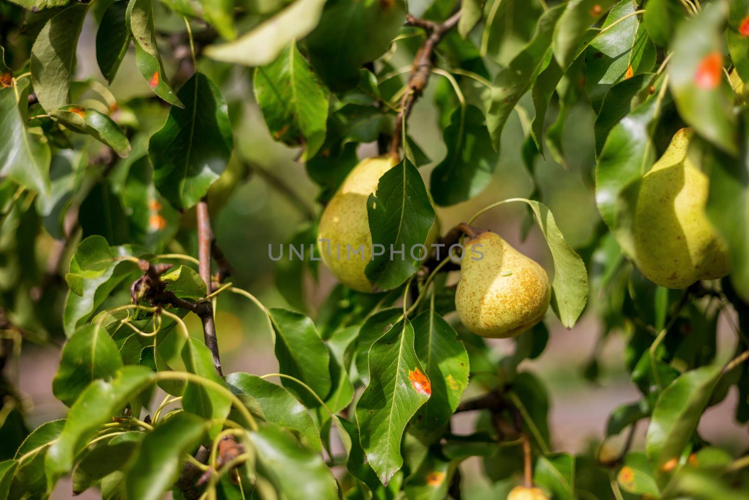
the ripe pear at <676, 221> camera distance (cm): 39.6
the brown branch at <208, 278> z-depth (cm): 48.1
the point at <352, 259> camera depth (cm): 48.2
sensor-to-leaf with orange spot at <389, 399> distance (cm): 43.8
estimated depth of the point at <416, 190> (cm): 45.6
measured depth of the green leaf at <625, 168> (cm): 36.7
